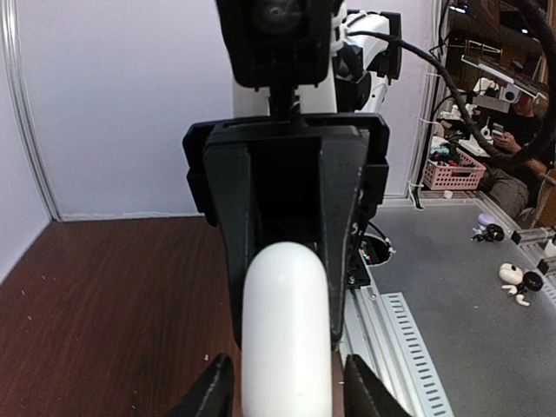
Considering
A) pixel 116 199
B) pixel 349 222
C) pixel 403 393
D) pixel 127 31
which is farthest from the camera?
pixel 116 199

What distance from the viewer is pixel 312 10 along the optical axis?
0.241 ft

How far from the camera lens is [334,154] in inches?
4.47

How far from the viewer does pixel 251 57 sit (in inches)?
3.44

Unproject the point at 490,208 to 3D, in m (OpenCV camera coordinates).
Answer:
(0.587, -0.024, 0.698)

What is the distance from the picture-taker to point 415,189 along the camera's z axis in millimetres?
711

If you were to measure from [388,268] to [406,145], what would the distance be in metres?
0.332

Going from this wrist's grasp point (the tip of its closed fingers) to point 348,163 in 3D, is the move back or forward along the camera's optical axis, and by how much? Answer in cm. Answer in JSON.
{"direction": "forward", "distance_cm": 1.8}

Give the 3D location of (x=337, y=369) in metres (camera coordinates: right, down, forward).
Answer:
(0.069, 0.202, 0.348)

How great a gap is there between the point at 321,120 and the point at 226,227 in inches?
2.80

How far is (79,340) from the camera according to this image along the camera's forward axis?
0.355m

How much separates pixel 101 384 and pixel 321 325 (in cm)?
40.3

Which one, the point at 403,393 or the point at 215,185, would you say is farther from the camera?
the point at 403,393

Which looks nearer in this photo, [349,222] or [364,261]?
[349,222]

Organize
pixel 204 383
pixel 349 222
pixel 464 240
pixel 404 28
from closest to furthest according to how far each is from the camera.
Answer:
pixel 204 383 → pixel 349 222 → pixel 404 28 → pixel 464 240

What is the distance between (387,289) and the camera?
0.469 meters

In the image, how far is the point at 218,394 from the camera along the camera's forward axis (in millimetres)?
74

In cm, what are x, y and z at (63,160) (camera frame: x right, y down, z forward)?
(-58.4, -15.1, 60.9)

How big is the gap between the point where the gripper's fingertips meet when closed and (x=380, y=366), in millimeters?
321

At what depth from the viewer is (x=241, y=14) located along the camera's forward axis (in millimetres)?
73

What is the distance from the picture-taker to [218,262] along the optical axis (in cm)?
52.7

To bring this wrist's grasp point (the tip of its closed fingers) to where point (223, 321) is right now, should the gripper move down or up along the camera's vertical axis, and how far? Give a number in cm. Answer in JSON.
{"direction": "down", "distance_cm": 10.4}

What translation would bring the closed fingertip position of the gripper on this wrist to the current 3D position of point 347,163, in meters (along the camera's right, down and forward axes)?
(0.023, -0.074, 0.018)

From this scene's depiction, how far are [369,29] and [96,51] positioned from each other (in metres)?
0.573

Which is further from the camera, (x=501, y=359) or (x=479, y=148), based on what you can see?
(x=479, y=148)

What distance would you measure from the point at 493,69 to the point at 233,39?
580 mm

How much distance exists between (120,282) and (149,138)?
0.332m
